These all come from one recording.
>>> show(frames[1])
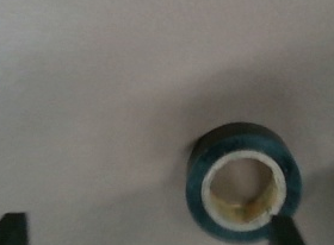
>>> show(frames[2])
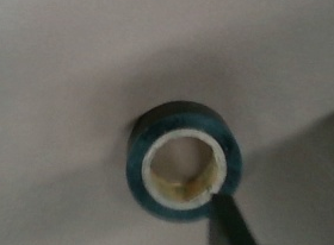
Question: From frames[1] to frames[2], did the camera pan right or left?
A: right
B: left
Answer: A

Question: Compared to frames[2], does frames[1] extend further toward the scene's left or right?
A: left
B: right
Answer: A

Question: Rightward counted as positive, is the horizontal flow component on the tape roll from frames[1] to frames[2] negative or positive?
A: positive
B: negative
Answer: B

